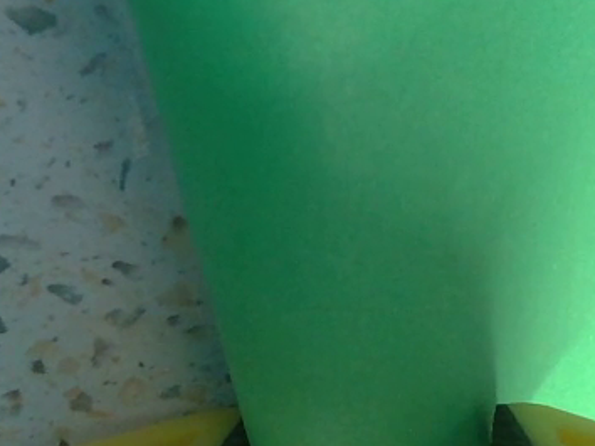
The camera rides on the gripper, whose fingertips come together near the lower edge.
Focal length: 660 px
From where the picture was taken, the green sheet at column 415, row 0 is about 0.08 m away.
In the wrist camera image, pointing straight at the green sheet requires the gripper to move up.
